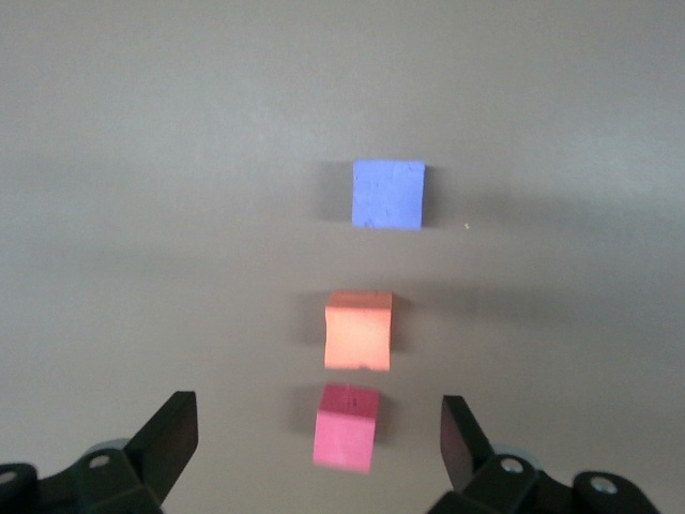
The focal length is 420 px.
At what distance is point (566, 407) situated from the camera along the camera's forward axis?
44.5 cm

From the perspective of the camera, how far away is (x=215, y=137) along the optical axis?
428 millimetres

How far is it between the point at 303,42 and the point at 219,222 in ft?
0.656

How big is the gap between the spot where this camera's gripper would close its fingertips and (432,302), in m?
0.294

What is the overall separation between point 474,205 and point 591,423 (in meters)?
0.271

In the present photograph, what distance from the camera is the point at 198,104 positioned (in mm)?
423

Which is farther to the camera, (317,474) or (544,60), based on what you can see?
(317,474)

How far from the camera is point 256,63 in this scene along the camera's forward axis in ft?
1.340

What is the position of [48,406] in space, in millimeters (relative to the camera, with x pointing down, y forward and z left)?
(185, 524, 379)

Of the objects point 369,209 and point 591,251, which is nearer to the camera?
point 369,209

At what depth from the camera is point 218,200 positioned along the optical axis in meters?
0.442

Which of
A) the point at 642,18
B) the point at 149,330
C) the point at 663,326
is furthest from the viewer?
the point at 149,330

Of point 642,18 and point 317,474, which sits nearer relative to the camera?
point 642,18

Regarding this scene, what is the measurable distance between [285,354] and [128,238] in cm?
21.9

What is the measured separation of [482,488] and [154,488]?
0.094 metres

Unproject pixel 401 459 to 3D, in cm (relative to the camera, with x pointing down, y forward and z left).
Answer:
(23.2, 48.2, -6.5)

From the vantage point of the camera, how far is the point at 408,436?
474 millimetres

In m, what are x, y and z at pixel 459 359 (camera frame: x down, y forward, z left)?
(0.106, 0.448, -0.123)

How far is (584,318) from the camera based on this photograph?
0.423m

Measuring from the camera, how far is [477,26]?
1.244 ft

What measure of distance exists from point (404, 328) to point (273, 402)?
179 millimetres

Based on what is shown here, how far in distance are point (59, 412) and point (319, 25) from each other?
21.86 inches

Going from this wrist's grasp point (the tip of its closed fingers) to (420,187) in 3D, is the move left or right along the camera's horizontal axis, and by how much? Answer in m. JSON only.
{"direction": "right", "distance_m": 0.074}

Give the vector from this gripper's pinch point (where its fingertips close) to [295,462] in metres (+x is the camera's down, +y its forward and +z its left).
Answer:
(0.180, 0.335, 0.050)

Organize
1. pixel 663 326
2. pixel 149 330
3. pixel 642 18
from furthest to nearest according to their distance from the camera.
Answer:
pixel 149 330 > pixel 663 326 > pixel 642 18

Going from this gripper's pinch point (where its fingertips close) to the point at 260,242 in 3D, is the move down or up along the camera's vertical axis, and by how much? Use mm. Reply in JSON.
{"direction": "up", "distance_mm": 83}

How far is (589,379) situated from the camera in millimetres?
435
